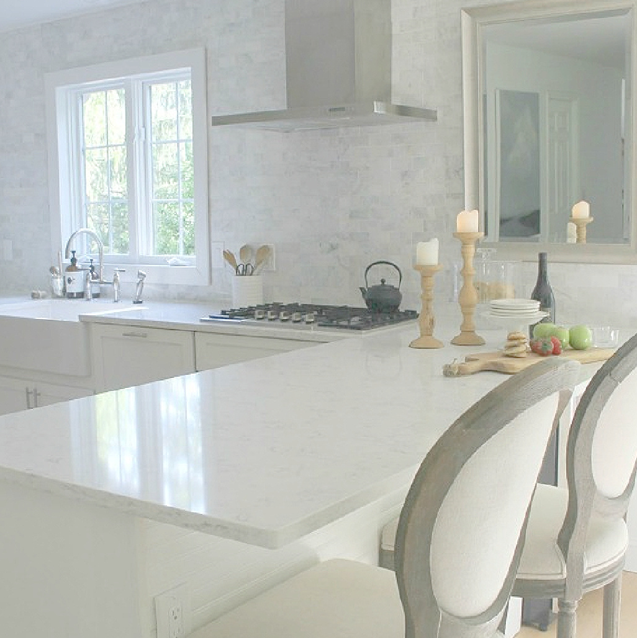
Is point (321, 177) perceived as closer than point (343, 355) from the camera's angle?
No

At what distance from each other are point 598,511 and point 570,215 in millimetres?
1963

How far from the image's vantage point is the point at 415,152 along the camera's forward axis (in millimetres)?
4106

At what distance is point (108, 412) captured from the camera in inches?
80.7

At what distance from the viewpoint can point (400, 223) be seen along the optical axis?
4.20m

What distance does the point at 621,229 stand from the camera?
140 inches

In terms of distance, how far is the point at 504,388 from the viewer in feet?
4.38

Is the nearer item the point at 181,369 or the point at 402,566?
the point at 402,566

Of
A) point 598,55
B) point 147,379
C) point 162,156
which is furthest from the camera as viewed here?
point 162,156

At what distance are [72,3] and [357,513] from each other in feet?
12.6

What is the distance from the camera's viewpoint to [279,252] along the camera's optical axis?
15.1ft

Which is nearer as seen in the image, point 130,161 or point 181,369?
point 181,369

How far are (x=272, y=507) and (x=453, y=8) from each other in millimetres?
3080

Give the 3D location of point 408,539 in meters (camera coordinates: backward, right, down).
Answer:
(-1.30, 0.13, 0.31)

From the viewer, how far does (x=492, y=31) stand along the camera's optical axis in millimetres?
3798

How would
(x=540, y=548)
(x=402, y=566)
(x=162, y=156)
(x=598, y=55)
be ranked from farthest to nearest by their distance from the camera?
(x=162, y=156)
(x=598, y=55)
(x=540, y=548)
(x=402, y=566)

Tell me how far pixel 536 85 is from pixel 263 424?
7.73 ft

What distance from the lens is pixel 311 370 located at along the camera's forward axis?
260 cm

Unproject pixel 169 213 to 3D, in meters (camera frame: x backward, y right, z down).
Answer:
(-5.19, -0.83, -0.59)

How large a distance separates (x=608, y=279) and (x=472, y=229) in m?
0.85

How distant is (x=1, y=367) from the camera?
488cm

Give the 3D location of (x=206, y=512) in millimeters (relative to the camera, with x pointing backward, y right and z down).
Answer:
(-1328, -160, 278)

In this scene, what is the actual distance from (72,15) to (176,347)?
7.64 ft
